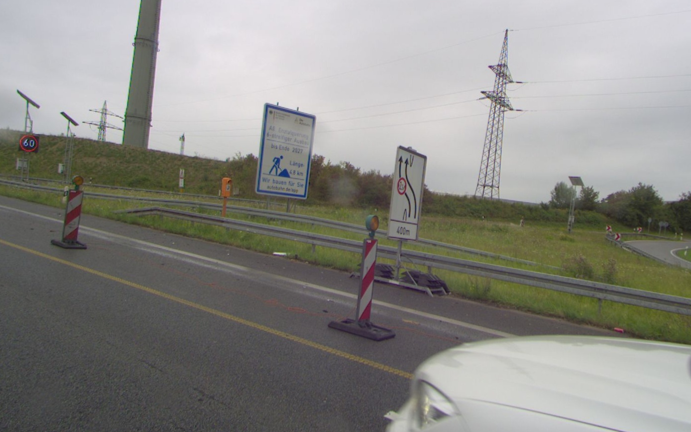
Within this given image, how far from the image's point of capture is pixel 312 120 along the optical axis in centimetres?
2551

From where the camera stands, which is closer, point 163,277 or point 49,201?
point 163,277

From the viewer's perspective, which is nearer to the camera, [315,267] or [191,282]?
[191,282]

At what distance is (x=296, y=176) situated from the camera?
25243 millimetres

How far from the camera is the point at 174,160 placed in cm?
6686

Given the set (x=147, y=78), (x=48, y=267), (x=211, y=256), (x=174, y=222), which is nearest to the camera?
(x=48, y=267)

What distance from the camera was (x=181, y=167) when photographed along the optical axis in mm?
65704

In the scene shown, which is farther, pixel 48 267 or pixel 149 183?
pixel 149 183

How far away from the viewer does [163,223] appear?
19.3 m

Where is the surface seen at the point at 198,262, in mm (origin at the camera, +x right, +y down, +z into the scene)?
(-3257, 989, 11358)

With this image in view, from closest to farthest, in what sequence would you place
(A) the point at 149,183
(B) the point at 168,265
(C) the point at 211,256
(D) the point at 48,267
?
(D) the point at 48,267 → (B) the point at 168,265 → (C) the point at 211,256 → (A) the point at 149,183

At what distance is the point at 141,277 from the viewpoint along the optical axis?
857 cm

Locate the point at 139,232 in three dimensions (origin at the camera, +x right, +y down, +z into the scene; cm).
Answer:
(-662, 51, 1666)

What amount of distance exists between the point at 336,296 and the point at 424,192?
4.08 metres

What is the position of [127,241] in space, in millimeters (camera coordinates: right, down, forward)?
(-5640, 644, 13478)

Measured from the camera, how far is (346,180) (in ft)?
223

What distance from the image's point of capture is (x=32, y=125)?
3590 cm

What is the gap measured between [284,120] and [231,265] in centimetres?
1422

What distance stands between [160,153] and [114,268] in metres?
62.7

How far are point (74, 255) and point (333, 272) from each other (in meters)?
5.45

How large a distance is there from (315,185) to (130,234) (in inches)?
1900

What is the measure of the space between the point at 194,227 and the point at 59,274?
388 inches

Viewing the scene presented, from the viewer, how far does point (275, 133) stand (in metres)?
24.3
